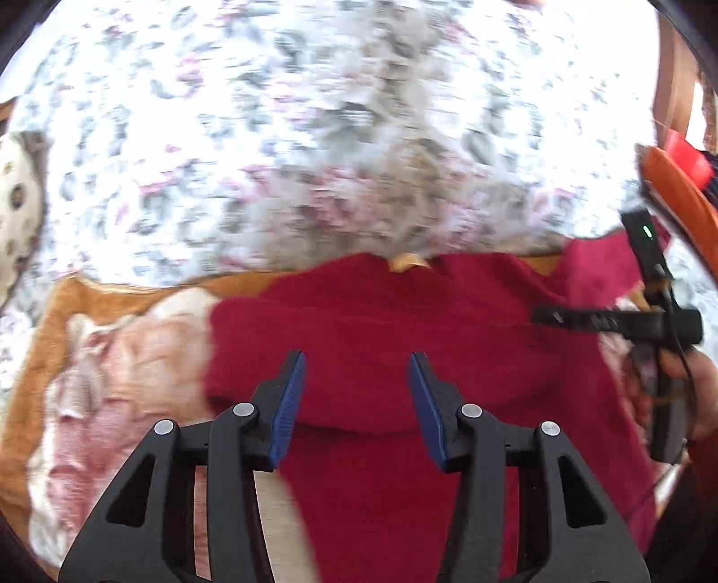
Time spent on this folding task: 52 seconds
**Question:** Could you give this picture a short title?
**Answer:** Folding Red Fabric on a Bed

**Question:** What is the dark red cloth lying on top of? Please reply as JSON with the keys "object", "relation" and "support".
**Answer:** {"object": "dark red cloth", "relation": "on", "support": "patterned blanket with a tan border"}

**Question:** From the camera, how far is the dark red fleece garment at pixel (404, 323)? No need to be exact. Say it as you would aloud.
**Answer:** Two hundred seventy-five millimetres.

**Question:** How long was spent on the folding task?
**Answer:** The folding task took 52 seconds.

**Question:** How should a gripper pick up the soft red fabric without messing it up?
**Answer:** Pinch it gently by an edge and lift slowly so that it doesn't bunch up or drag.

